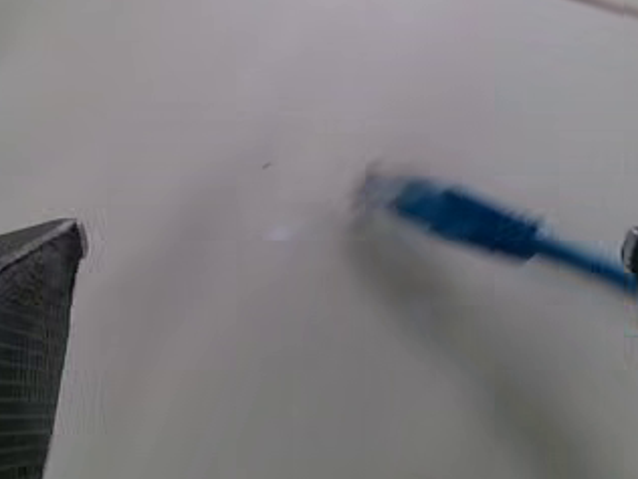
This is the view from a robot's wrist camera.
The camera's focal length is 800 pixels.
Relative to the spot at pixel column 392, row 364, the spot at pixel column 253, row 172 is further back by 2.7 cm.
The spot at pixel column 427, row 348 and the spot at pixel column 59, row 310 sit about 7.3 cm from each other.
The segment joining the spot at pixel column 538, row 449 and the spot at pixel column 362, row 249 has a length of 4.8 cm.
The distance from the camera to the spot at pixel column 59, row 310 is 9.2 cm.
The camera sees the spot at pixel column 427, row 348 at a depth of 14.5 cm.
